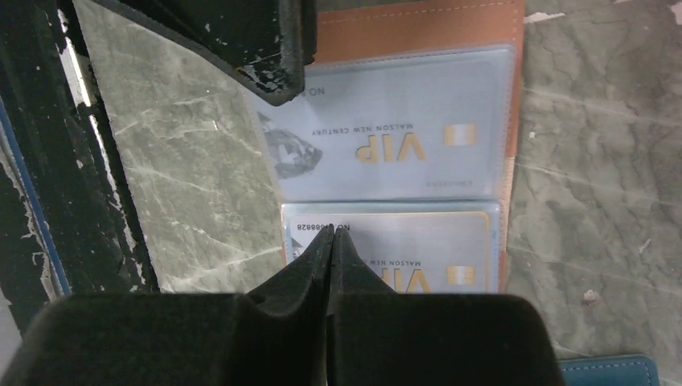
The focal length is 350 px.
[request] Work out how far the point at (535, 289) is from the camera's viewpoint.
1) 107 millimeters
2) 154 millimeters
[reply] 2) 154 millimeters
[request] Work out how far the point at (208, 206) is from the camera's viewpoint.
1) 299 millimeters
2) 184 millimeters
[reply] 2) 184 millimeters
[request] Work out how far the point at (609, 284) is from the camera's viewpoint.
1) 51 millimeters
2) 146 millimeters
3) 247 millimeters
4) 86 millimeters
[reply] 2) 146 millimeters
